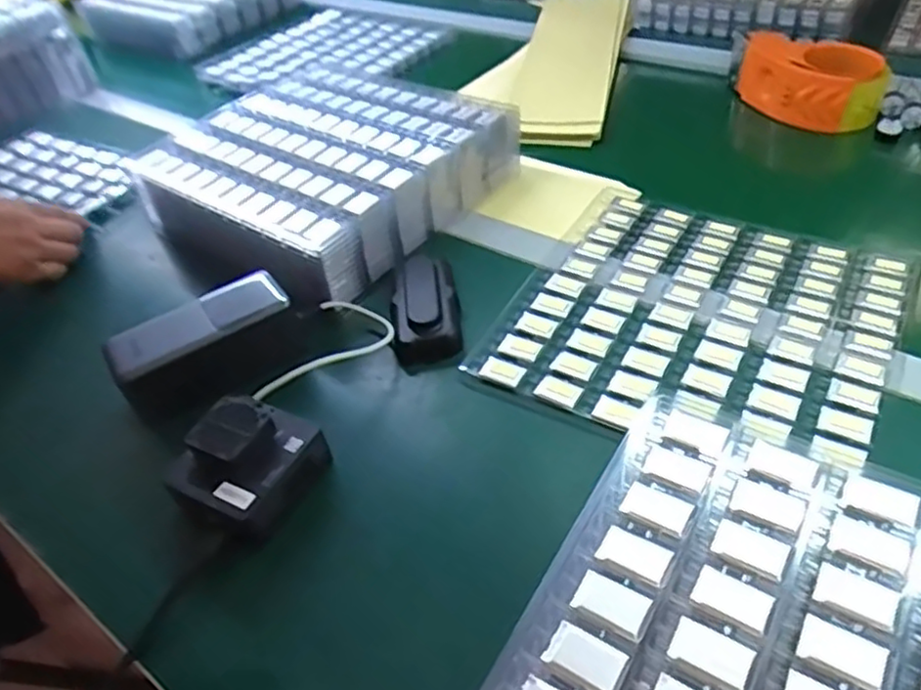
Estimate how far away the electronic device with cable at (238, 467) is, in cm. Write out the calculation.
Opposite edges: (301, 417), (208, 519)
Physical span ≈ 8.6 cm
Span in the image = √((301 − 208)² + (519 − 417)²) = 138 px
Focal length ≈ 680 px
Depth = focal length × physical span / span in the image = 680 × 8.6 / 138 = 42.4 cm
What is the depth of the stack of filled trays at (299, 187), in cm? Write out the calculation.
Opposite edges: (213, 261), (493, 104)
Physical span ≈ 31.2 cm
Span in the image = √((493 − 213)² + (261 − 104)²) = 321 px
Depth = focal length × physical span / span in the image = 680 × 31.2 / 321 = 66.1 cm
